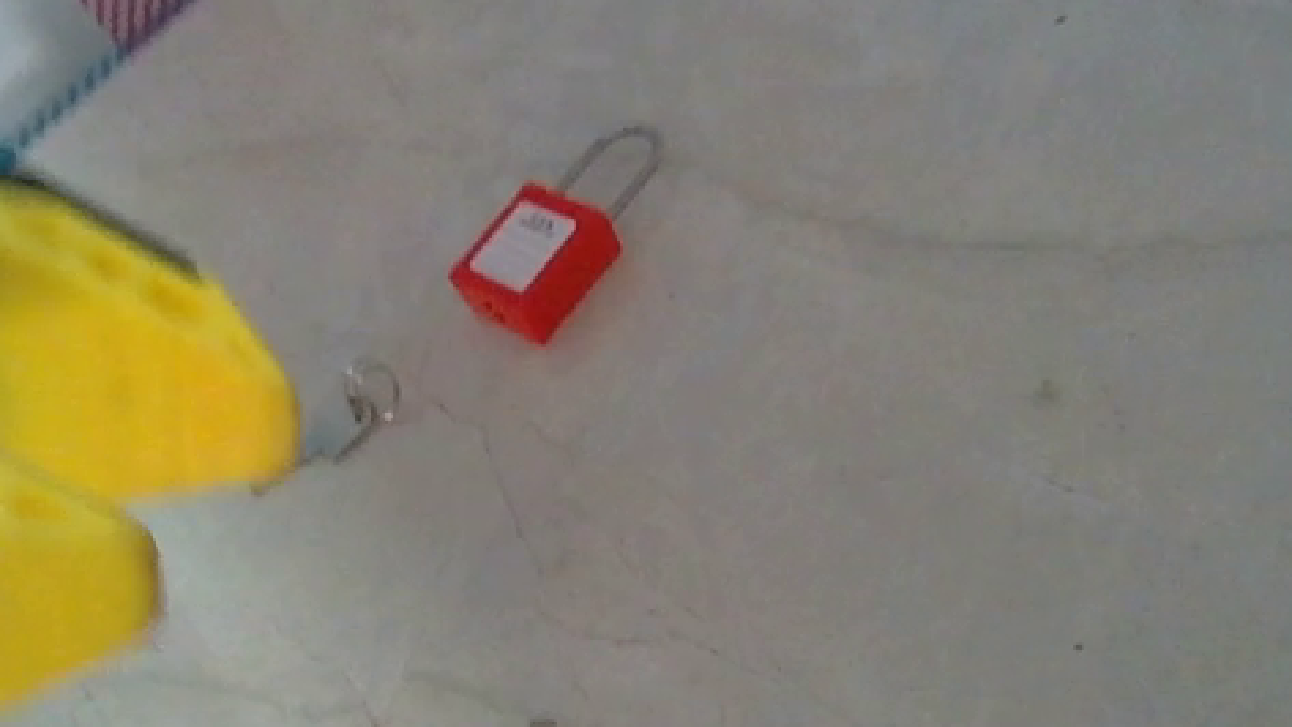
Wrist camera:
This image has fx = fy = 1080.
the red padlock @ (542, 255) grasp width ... 40 millimeters.
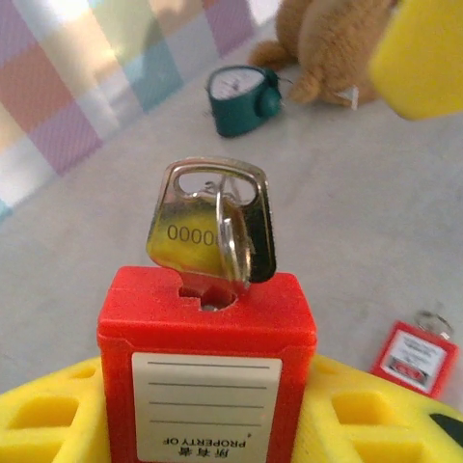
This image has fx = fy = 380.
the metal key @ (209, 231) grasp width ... 21 millimeters.
